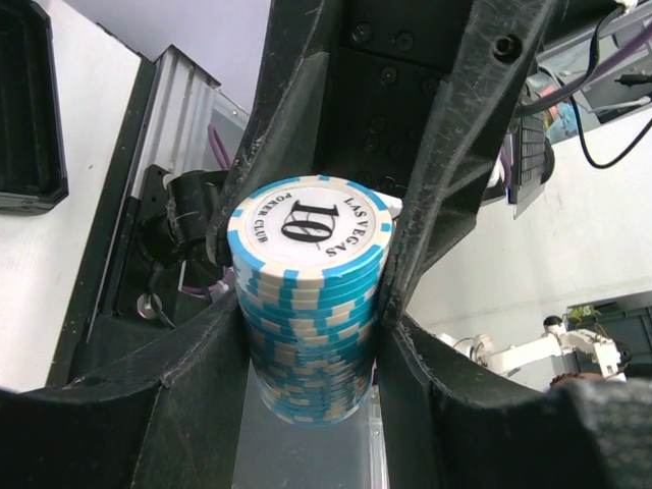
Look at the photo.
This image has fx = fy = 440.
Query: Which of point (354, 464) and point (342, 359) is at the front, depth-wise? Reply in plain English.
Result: Point (342, 359) is nearer.
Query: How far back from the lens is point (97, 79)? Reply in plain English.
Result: I'd say 53.0 centimeters.
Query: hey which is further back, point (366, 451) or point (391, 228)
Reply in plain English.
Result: Point (366, 451) is the farther one.
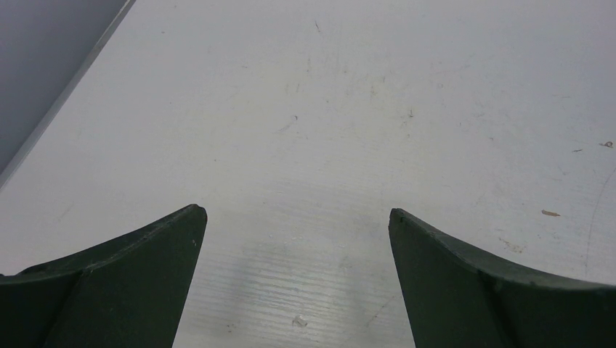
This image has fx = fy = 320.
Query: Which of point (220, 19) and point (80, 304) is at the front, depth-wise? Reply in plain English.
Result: Point (80, 304) is nearer.
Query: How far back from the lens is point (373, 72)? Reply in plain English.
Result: I'd say 28.7 centimeters.
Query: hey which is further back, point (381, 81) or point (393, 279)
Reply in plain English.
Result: Point (381, 81) is the farther one.
